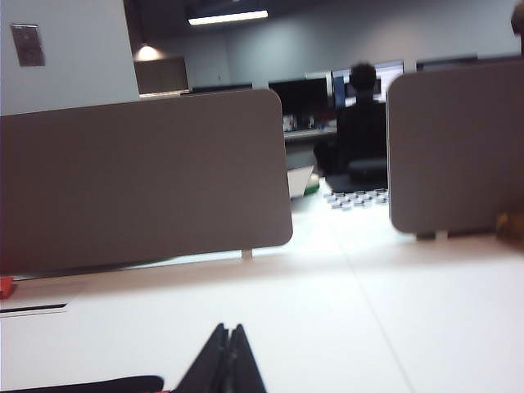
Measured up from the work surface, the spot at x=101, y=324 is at 0.0 centimetres.
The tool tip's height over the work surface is 25.1 centimetres.
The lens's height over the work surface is 30.9 centimetres.
